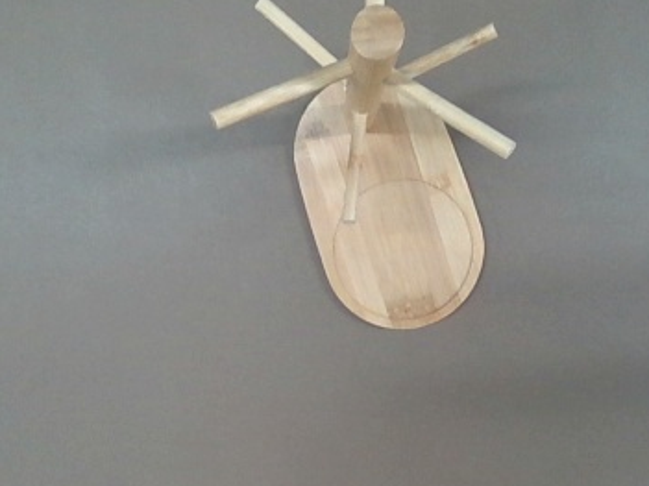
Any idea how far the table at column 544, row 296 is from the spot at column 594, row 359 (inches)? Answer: 2.9 in or so.
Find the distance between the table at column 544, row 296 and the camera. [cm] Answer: About 62.8 cm from the camera.
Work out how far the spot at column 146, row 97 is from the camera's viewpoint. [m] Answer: Roughly 0.627 m from the viewpoint.
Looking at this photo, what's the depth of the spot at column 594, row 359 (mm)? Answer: I'd say 630 mm.
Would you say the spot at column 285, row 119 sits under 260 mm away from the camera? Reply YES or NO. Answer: NO
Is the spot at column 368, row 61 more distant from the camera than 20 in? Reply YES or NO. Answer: NO
